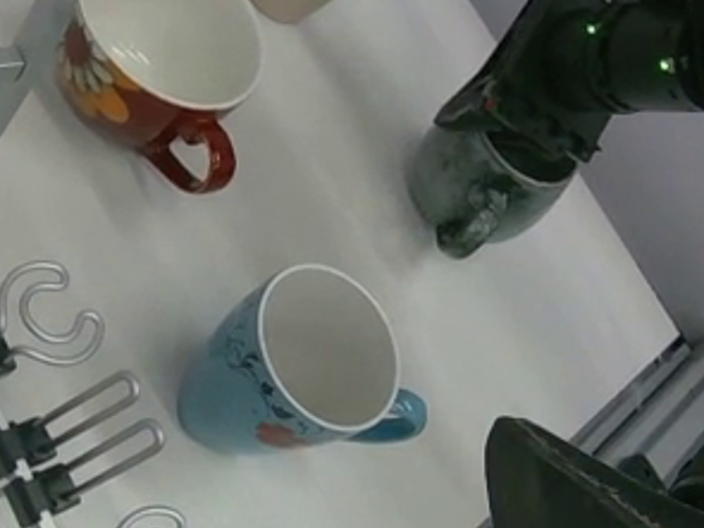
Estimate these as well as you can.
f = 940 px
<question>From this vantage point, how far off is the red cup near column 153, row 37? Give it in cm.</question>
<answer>About 55 cm.</answer>
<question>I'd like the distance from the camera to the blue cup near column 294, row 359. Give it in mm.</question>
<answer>Looks like 482 mm.</answer>
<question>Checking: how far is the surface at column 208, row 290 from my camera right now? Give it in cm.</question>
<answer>Close to 53 cm.</answer>
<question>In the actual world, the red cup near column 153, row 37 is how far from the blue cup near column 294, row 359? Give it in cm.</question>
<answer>About 21 cm apart.</answer>
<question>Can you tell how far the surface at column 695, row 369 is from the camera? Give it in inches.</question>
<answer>Depth: 32 in.</answer>
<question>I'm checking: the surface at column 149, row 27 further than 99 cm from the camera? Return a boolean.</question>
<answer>false</answer>
